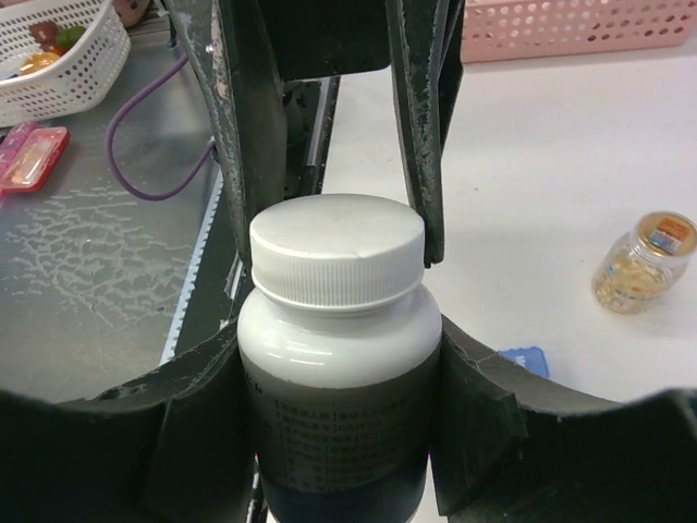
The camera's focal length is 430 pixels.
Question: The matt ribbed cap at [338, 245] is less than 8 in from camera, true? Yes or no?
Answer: yes

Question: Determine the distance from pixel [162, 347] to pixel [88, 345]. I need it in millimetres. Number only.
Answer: 91

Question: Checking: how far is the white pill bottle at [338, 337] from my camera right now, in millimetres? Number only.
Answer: 85

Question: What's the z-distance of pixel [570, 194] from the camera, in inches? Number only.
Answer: 17.0

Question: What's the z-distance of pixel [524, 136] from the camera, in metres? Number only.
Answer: 0.478

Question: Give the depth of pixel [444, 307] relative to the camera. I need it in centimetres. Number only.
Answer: 40.1

